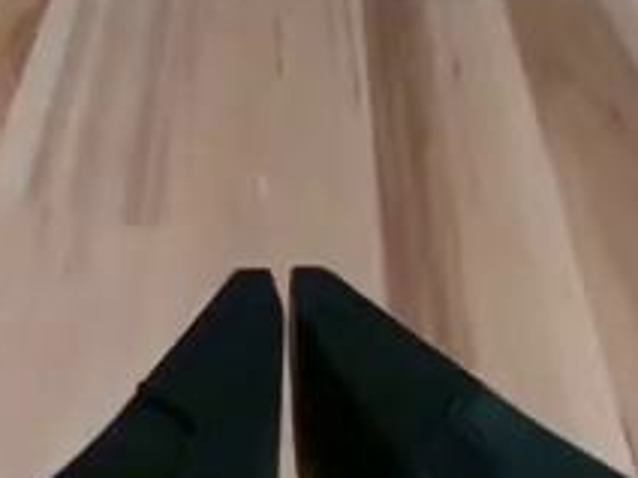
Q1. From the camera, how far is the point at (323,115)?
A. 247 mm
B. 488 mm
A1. A

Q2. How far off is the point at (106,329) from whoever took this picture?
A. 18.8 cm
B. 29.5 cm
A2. A

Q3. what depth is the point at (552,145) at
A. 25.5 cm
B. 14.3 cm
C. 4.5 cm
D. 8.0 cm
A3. A

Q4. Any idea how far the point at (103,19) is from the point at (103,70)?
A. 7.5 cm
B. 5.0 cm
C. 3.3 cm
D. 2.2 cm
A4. D

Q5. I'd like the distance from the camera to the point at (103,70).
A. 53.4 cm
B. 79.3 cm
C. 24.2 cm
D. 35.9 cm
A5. C

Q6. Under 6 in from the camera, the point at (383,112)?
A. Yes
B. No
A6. B

